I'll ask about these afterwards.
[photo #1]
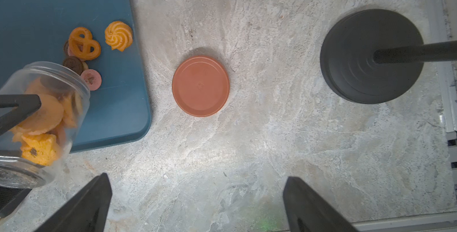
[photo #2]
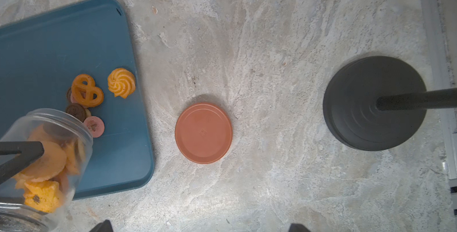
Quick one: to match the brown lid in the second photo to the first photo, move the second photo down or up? up
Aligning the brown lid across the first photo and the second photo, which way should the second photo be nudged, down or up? up
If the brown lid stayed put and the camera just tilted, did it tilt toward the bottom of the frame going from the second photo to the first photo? yes
